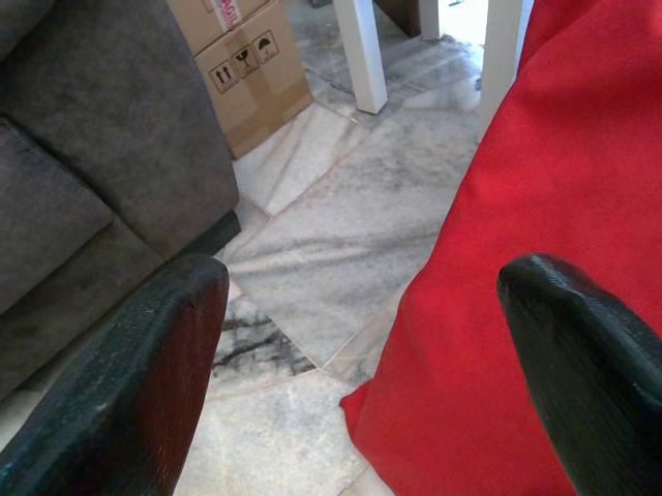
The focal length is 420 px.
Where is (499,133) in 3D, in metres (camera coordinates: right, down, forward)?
(0.107, -0.073, 0.267)

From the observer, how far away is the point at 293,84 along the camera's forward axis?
0.916m

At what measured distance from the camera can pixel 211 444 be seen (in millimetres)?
611

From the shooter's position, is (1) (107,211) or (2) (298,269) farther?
(2) (298,269)

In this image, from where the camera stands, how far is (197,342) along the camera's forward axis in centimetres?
8.0

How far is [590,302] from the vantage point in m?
0.073

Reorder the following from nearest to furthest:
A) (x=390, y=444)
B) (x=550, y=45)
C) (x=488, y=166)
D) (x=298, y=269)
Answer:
(x=550, y=45) → (x=488, y=166) → (x=390, y=444) → (x=298, y=269)

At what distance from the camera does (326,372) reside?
2.072 ft

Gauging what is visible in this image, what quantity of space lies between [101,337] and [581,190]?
0.261m

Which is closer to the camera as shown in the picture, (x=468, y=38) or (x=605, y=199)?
(x=605, y=199)

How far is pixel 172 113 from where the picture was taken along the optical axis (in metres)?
0.571

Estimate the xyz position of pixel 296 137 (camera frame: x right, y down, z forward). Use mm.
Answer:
(-79, -241, 926)

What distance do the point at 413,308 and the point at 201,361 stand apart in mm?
288

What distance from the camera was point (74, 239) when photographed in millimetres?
560

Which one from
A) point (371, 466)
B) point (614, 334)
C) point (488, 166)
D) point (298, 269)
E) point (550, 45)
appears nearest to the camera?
point (614, 334)

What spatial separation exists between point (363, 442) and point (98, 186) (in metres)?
0.481

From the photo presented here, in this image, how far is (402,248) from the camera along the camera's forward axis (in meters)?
0.715

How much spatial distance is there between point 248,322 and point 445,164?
46.2 cm

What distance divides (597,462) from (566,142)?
0.222 metres

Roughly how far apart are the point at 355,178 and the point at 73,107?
1.584ft

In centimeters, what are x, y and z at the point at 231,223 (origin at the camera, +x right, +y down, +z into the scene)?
(-18.8, -4.3, 78.2)

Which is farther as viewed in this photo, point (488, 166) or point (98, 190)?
point (98, 190)

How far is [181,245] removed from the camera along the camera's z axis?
27.83 inches
